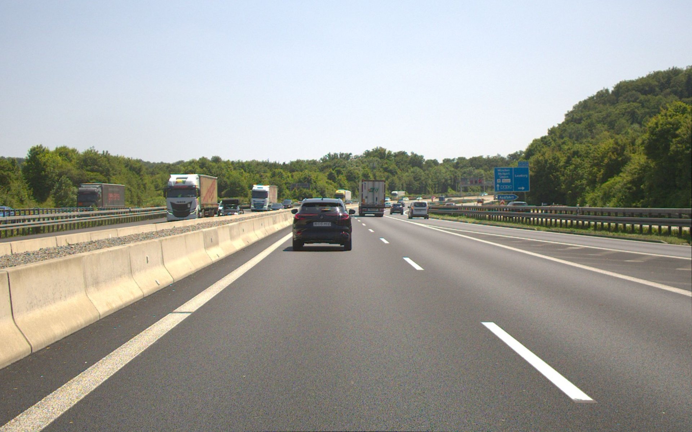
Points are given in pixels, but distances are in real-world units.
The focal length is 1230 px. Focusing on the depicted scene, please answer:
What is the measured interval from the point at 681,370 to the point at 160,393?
4.64 metres

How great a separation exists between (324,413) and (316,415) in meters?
0.06

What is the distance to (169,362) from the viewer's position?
11.5 metres

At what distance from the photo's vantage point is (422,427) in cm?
822

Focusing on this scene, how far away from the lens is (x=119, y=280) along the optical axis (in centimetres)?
1697

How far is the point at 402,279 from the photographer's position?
76.5ft

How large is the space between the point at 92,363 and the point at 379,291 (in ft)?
30.5

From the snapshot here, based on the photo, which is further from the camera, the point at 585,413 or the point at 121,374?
the point at 121,374

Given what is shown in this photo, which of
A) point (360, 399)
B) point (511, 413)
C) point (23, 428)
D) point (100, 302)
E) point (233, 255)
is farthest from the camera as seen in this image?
point (233, 255)

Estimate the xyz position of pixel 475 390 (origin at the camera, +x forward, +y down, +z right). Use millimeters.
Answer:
(9856, 1417, 1055)

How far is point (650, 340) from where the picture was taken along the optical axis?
13.1 meters

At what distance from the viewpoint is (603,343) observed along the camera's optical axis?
13062 mm

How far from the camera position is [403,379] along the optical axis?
1040 centimetres

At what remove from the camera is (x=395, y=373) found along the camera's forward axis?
10.8m

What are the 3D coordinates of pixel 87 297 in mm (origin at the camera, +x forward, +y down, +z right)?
(14875, 1034, -3088)

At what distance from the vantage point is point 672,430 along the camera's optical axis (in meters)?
8.12

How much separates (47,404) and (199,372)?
77.4 inches

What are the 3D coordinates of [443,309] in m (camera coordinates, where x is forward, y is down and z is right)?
(16.99, 1.34, 1.37)

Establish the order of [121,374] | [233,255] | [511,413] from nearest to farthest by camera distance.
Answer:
[511,413] < [121,374] < [233,255]

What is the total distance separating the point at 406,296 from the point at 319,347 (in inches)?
269

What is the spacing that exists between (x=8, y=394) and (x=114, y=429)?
1854mm

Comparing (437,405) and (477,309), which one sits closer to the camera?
(437,405)

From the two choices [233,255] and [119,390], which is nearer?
[119,390]
